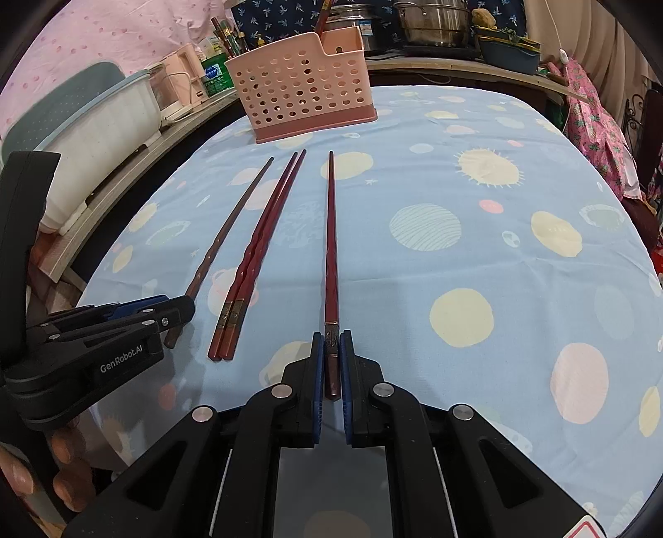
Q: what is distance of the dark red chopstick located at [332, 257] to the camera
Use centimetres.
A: 16.2 cm, roughly.
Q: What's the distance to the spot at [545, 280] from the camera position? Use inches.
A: The spot at [545, 280] sits about 4.5 in away.
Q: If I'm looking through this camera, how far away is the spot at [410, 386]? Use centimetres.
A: It's roughly 10.7 cm from the lens.
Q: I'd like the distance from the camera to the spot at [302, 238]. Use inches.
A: Estimated at 7.2 in.
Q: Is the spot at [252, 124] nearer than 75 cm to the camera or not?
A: Yep
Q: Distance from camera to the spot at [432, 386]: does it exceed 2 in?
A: Yep
